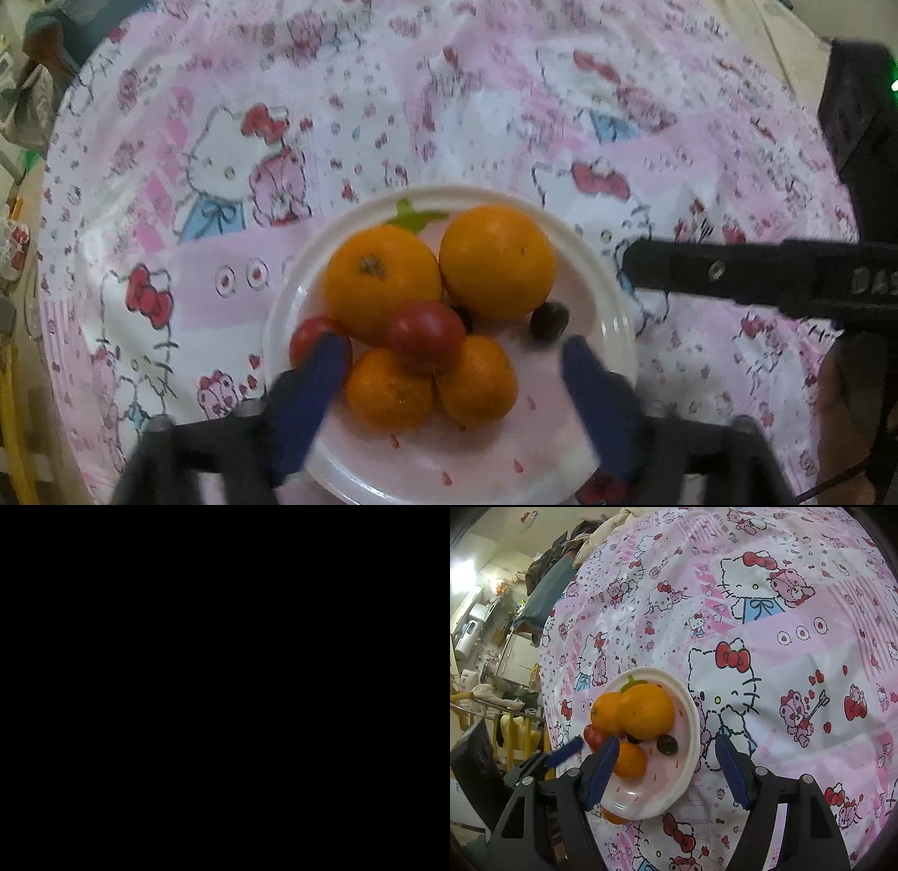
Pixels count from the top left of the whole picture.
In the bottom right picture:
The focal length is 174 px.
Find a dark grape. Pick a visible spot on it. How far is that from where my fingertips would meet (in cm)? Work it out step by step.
Where the fingertips would meet: pixel (668, 741), depth: about 12.9 cm
Dark grape: pixel (667, 744), depth: about 17.8 cm
Ahead = object depth - fingertip depth = 17.8 - 12.9 = 4.9 cm
Right of the fingertips: about -0.1 cm
Down from the fingertips: about 1.8 cm
Total distance = sqrt(ahead^2 + right^2 + down^2) = sqrt(4.9^2 + (-0.1)^2 + 1.8^2) = 5.2 cm
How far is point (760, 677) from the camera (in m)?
0.141
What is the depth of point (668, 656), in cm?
22.3
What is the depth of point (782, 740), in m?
0.124
